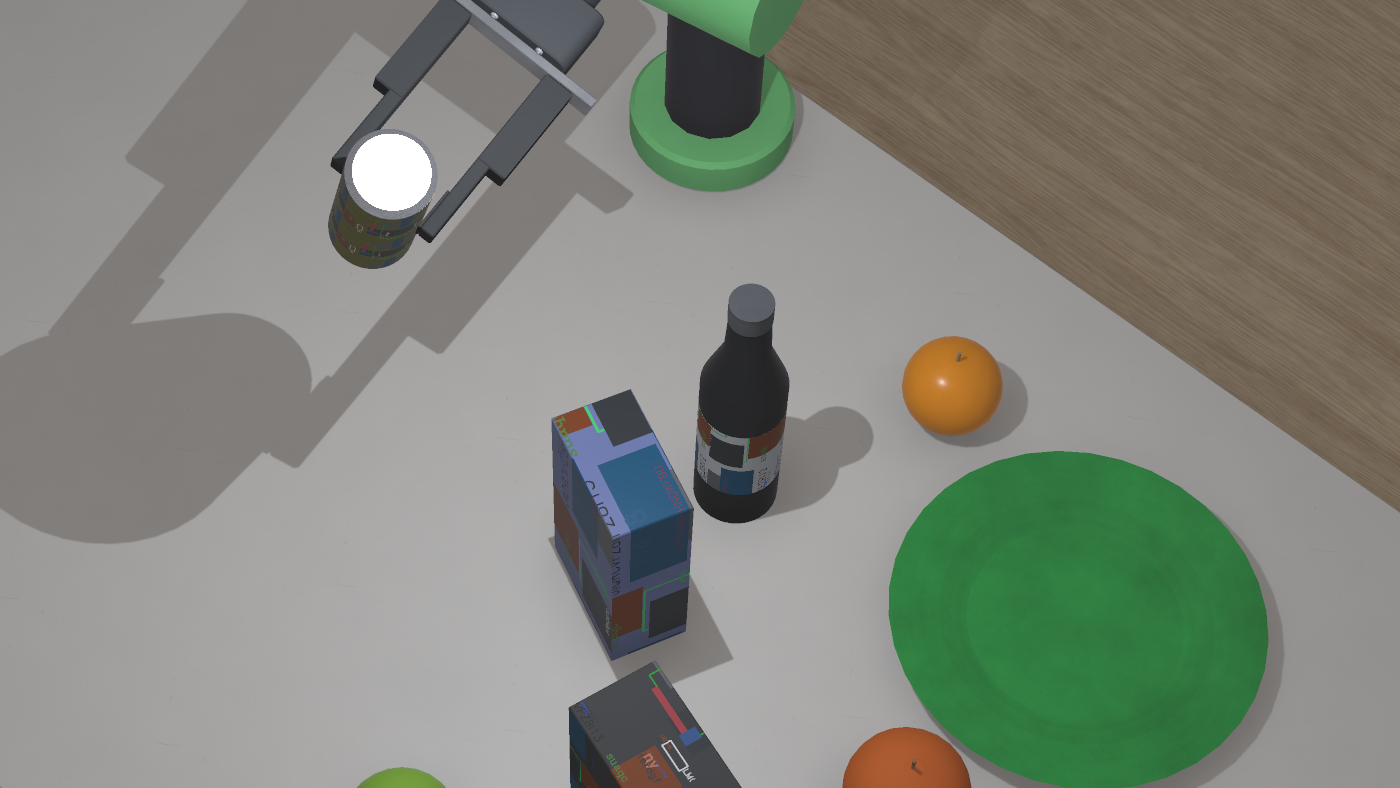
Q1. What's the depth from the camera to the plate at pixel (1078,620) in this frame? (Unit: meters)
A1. 1.76

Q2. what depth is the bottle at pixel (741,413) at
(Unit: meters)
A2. 1.67

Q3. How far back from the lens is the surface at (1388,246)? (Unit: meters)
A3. 2.86

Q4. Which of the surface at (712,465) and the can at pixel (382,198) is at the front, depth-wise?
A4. can at pixel (382,198)

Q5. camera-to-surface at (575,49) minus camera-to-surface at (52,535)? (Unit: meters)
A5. -0.25

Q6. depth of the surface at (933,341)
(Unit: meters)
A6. 1.82

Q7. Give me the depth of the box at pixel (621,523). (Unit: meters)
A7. 1.59

